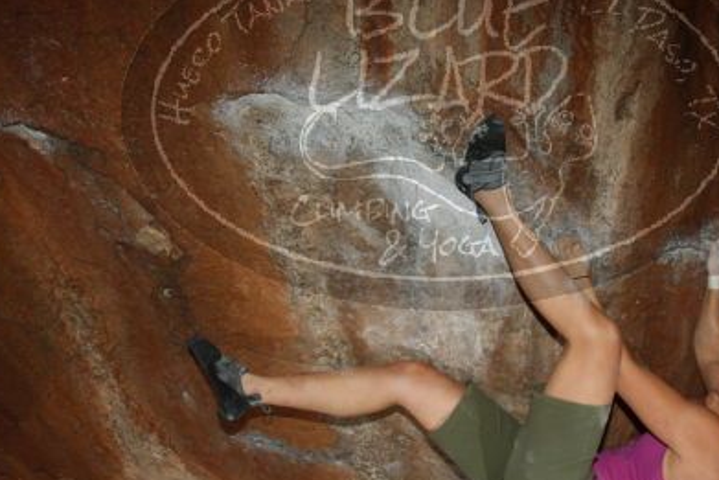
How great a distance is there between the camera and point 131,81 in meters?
1.88

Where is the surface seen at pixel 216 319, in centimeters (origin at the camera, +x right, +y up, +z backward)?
(-31, -17, -216)

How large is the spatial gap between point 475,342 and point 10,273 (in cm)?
101

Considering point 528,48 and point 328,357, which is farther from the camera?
point 328,357

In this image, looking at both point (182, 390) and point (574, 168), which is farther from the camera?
point (182, 390)

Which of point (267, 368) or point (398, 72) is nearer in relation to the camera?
point (398, 72)

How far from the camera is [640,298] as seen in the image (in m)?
2.12

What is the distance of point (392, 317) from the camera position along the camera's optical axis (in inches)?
83.8

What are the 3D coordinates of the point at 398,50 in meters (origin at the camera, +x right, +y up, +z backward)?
(0.07, 0.35, -1.83)

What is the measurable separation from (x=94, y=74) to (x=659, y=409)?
1357 mm

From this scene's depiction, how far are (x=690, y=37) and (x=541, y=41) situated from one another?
286mm

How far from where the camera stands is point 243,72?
6.09 feet

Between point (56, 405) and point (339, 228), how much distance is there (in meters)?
0.85

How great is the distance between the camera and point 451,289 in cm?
207

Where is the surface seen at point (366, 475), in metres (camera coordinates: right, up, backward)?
(0.02, -0.58, -2.39)

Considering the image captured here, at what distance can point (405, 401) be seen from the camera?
2177 mm

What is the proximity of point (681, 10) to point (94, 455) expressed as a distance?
66.1 inches

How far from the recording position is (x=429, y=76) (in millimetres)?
1833

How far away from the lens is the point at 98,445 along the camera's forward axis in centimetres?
240

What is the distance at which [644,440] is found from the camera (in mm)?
2265

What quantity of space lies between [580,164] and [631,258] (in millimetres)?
270
